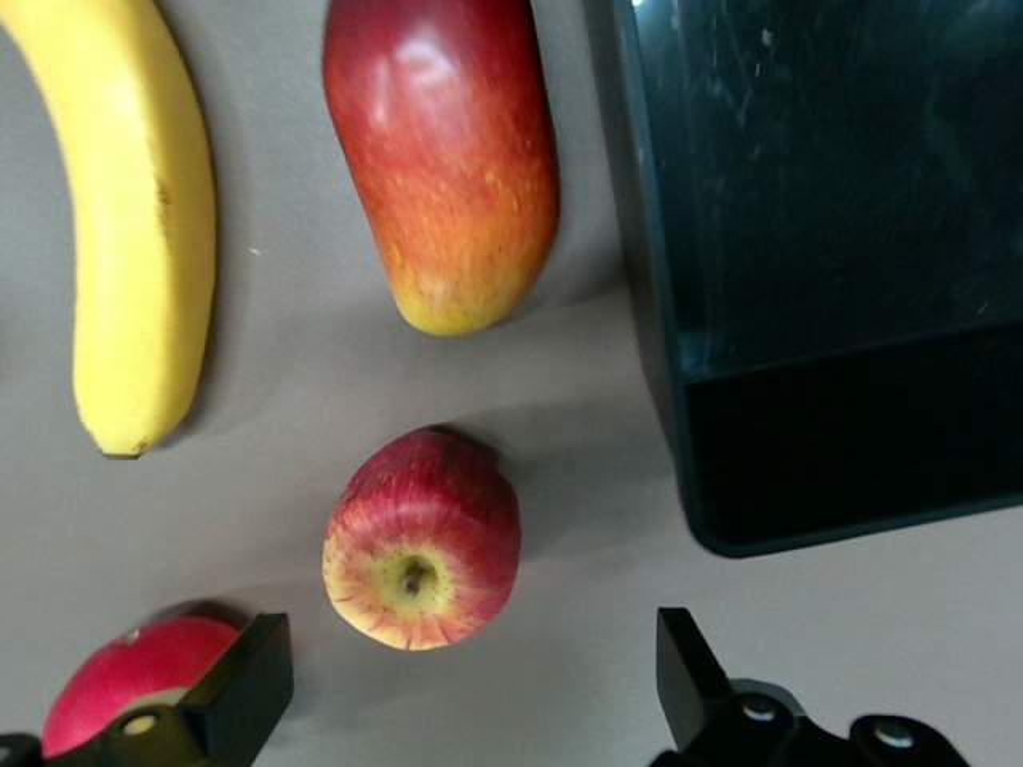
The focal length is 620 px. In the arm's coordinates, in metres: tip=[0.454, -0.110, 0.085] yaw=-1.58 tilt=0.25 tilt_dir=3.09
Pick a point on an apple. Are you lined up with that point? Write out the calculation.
Apple: pixel (422, 540)
Where the gripper would land: (484, 553)
Error right in the picture ≈ -0.019 m
Error up in the picture ≈ 0.005 m
Picture right, in the arm's axes = (cos(yaw), sin(yaw)) = (cos(-1.58), sin(-1.58)) = (-0.009, -1.000)
Picture up, in the arm's axes = (-sin(yaw), cos(yaw)) = (1.000, -0.009)
Move = error right · picture right + error up · picture up = -0.019 · (-0.009, -1.000) + 0.005 · (1.000, -0.009) = (0.005, 0.019) m
New position = tip + move = (0.454, -0.110) + (0.005, 0.019) = (0.459, -0.091) m
Length of the move = √(0.005² + 0.019²) = 0.01965 m
Lined up (within 0.02 m)? 0.01965 < 0.02, so yes
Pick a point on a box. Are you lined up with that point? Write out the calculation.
Box: pixel (831, 238)
Where the gripper would land: (484, 553)
Error right in the picture ≈ 0.124 m
Error up in the picture ≈ 0.090 m
Picture right, in the arm's axes = (cos(yaw), sin(yaw)) = (cos(-1.58), sin(-1.58)) = (-0.009, -1.000)
Picture up, in the arm's axes = (-sin(yaw), cos(yaw)) = (1.000, -0.009)
Move = error right · picture right + error up · picture up = 0.124 · (-0.009, -1.000) + 0.090 · (1.000, -0.009) = (0.089, -0.125) m
New position = tip + move = (0.454, -0.110) + (0.089, -0.125) = (0.543, -0.235) m
Length of the move = √(0.089² + (-0.125)²) = 0.153 m
Lined up (within 0.02 m)? 0.153 ≥ 0.02, so no
